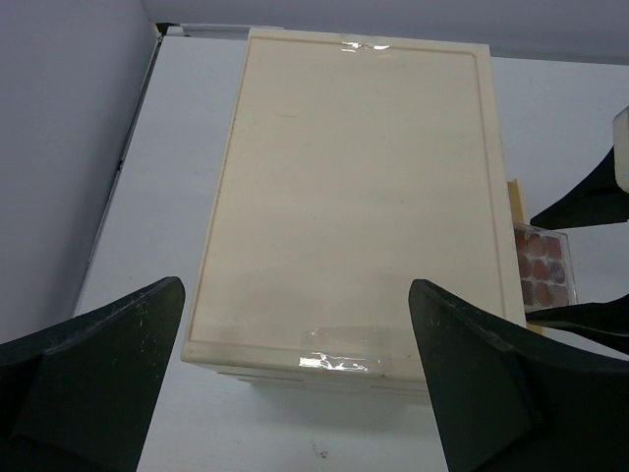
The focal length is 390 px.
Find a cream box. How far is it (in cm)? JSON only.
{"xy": [354, 177], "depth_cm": 22.4}
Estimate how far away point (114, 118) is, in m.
0.542
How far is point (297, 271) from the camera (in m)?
0.201
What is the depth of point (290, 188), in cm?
22.0
